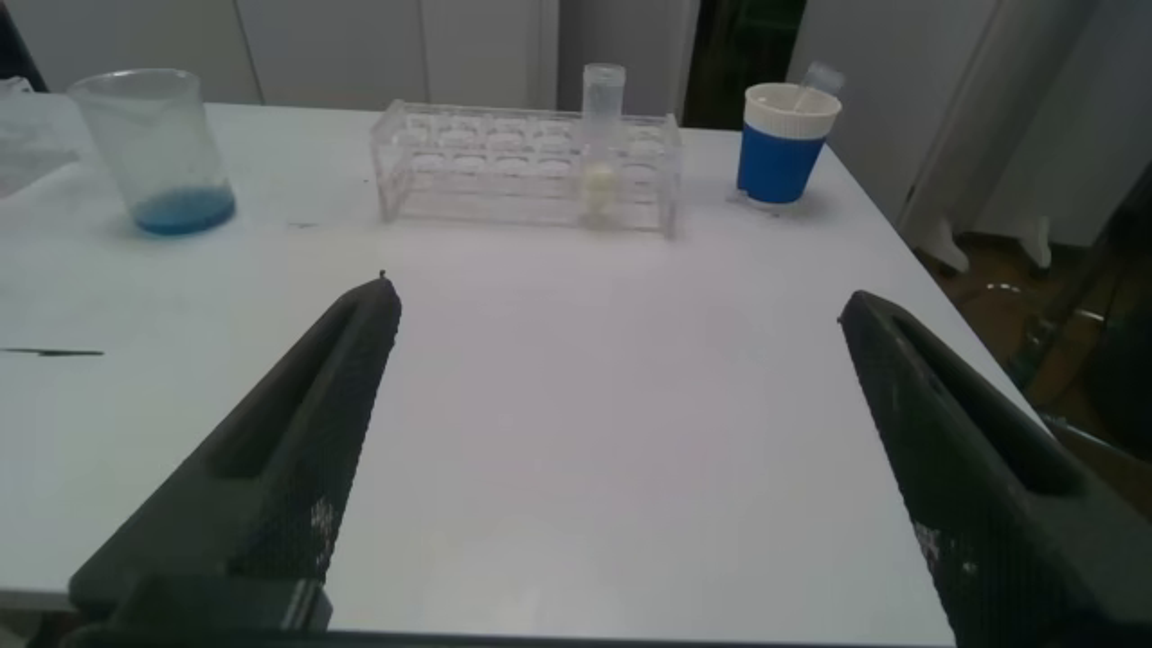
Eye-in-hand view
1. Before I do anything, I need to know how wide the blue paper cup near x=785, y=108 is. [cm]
approximately 6.4 cm
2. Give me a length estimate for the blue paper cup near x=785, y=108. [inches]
approximately 3.9 in
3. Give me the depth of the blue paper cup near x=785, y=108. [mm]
approximately 503 mm
